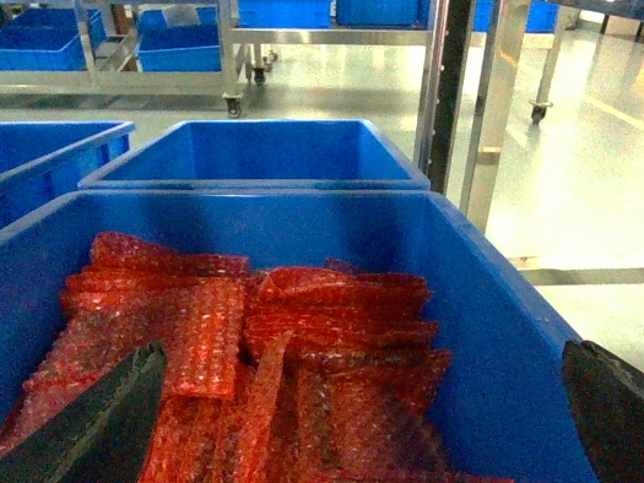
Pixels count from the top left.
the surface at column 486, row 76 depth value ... 71 centimeters
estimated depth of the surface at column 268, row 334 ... 36 centimeters
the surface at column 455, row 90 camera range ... 71 centimeters
